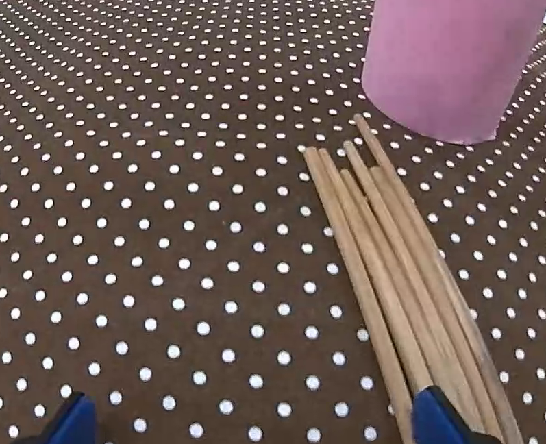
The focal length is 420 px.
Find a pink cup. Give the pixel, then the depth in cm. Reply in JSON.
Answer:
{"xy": [459, 20], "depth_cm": 14.4}

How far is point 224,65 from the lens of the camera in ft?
0.708

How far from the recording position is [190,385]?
11.4 cm

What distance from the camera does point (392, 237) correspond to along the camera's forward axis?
148mm

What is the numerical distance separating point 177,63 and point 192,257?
0.420 ft

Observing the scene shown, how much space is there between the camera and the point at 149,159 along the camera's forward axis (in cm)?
16.8

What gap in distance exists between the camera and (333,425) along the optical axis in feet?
0.358

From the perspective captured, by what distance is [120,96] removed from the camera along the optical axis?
0.645 feet

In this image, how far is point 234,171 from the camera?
0.166 m

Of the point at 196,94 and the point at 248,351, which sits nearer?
the point at 248,351

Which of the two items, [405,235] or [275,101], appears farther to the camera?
[275,101]

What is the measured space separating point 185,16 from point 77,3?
0.351 ft

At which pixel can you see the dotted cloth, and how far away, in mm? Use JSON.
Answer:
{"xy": [113, 232], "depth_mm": 146}

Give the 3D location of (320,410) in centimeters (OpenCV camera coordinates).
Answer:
(1.4, 5.4, 11.2)

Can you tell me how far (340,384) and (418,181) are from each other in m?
0.094

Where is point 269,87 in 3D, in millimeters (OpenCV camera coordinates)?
(-1, -68, 204)

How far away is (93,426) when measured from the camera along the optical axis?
98 millimetres

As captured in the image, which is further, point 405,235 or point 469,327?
point 405,235

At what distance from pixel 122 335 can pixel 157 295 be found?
1.7 centimetres
